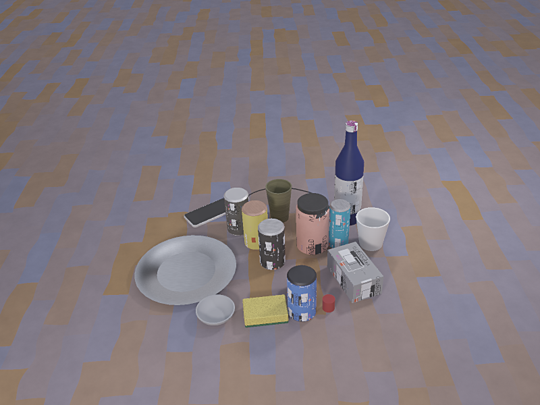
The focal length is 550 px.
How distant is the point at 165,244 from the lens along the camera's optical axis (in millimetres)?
1490

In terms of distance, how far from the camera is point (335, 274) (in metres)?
1.37

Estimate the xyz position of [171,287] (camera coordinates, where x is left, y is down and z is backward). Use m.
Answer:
(0.245, 0.210, -1.371)

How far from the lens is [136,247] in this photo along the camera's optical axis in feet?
4.94

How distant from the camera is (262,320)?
125.2 centimetres

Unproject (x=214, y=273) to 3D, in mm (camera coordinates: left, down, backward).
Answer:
(140, 181, -1403)

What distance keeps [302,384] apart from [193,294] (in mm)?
357

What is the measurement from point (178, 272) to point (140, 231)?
0.22 meters

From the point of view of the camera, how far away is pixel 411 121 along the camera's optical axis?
2020mm

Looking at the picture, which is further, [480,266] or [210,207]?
[210,207]

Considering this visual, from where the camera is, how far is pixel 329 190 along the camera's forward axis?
1.69 meters

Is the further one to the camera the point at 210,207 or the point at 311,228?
the point at 210,207

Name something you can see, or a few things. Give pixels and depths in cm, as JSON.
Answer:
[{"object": "can", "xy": [302, 293], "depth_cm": 120.9}, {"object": "plate", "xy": [185, 270], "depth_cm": 141.8}, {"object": "phone", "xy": [206, 213], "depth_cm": 160.3}, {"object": "bowl", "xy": [215, 310], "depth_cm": 130.3}]

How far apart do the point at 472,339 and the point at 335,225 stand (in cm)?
42.0

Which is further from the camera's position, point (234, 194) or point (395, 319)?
point (234, 194)

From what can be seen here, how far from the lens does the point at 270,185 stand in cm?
154.8

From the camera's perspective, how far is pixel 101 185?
1757 millimetres

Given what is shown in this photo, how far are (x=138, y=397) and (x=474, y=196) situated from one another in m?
1.09
